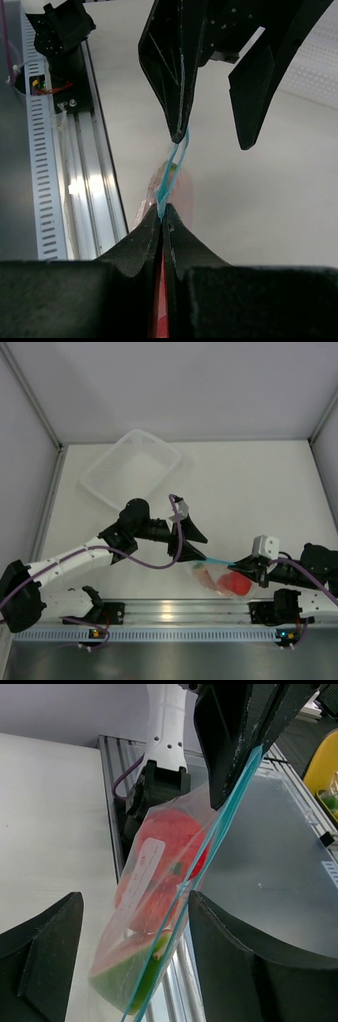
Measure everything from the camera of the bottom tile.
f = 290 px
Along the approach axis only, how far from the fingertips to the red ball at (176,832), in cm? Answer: 6.4 cm
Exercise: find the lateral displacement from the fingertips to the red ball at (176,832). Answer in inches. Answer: Right: 1.1 in
